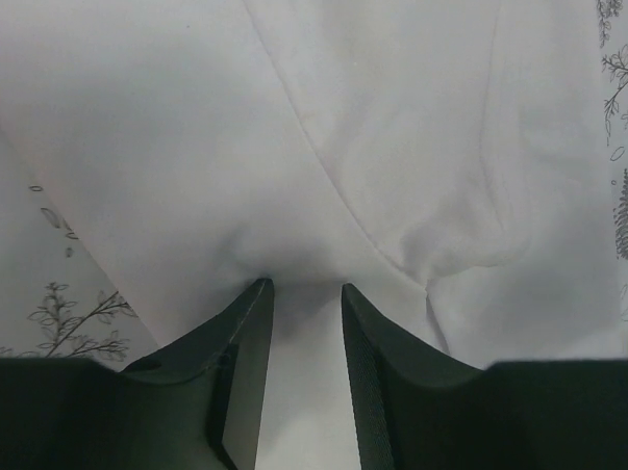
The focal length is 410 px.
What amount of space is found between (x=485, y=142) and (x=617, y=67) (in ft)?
0.28

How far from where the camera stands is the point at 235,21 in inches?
4.86

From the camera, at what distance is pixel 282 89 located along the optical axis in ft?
0.45

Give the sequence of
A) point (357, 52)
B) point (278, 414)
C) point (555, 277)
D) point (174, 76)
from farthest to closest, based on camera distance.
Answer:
1. point (555, 277)
2. point (278, 414)
3. point (357, 52)
4. point (174, 76)

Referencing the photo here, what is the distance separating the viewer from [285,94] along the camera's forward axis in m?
0.14

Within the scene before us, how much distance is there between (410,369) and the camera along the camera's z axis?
0.07m

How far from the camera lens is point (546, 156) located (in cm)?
19.0

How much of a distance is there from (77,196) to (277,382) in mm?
103

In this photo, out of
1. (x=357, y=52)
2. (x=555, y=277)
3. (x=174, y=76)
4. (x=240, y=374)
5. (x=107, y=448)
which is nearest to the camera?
(x=107, y=448)

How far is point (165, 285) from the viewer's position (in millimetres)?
137

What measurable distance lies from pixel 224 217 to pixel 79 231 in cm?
4.4

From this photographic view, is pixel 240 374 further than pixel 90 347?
No

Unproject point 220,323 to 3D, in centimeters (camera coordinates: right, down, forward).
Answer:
(-2.3, 2.2, 9.9)

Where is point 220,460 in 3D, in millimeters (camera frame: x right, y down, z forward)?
(-16, 38, 68)

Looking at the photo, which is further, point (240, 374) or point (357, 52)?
point (357, 52)

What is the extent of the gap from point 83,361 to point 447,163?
160 millimetres

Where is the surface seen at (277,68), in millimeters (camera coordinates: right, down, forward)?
(-12, -54, 133)

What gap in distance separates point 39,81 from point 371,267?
4.92 inches

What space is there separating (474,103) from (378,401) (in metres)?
0.14

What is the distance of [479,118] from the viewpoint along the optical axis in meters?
0.17

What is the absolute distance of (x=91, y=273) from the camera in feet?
0.42

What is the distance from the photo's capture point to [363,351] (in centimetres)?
8.3

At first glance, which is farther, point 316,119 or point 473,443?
point 316,119
